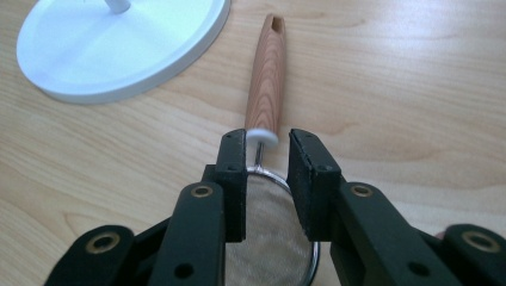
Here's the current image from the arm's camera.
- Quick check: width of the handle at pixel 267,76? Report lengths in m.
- Just about 0.021 m.
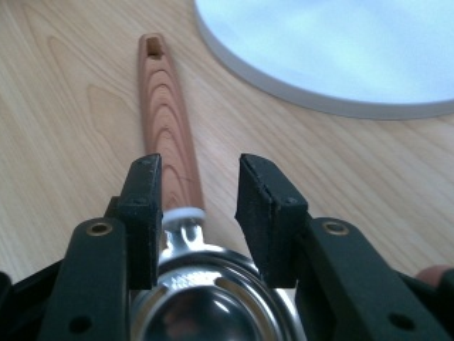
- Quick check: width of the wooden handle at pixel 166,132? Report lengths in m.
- Just about 0.022 m.
